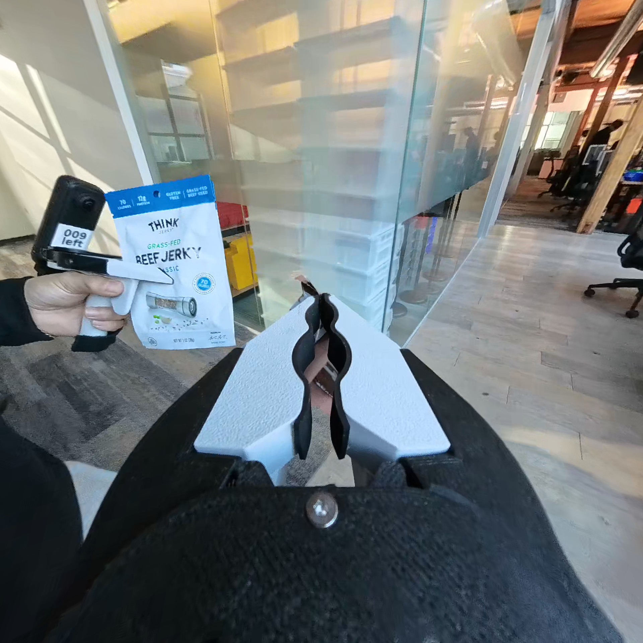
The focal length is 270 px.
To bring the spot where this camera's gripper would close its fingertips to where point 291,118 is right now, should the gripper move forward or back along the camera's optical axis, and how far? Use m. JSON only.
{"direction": "forward", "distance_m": 1.050}

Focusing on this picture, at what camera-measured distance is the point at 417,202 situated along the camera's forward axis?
1.251 metres

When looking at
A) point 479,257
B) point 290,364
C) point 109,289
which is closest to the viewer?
point 290,364

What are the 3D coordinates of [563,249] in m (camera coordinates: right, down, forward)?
(3.297, -0.974, 3.676)

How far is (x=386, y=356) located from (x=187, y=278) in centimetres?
26.2

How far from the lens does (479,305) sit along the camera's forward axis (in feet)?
7.938

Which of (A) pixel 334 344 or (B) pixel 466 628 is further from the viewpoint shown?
(A) pixel 334 344

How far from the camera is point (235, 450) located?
6.3 cm

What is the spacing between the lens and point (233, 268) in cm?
240.0

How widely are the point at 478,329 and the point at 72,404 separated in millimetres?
2716

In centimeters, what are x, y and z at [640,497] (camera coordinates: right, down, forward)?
(127.1, 70.0, 107.6)

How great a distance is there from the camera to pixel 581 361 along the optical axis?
69.06 inches

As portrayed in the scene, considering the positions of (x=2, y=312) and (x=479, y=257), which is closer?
(x=2, y=312)

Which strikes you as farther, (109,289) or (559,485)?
(559,485)

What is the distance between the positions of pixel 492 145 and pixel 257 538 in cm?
345.5

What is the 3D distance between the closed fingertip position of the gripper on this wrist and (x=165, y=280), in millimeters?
214

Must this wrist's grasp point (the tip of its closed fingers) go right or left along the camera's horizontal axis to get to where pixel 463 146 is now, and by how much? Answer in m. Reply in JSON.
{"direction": "right", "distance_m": 0.862}

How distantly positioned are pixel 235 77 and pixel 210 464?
1731mm

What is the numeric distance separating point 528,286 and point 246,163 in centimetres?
284.1

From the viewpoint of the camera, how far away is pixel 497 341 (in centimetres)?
195.5

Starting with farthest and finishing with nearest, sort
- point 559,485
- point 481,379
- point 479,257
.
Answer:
1. point 479,257
2. point 481,379
3. point 559,485

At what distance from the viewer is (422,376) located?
8.4 centimetres

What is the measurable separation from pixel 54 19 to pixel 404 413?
3066 millimetres

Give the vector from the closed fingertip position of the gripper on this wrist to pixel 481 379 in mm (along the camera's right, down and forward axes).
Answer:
(967, 369, 1483)

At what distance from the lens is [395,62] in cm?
91.0

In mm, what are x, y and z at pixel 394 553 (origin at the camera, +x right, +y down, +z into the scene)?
(12, 38, 44)

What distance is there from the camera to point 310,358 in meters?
0.110
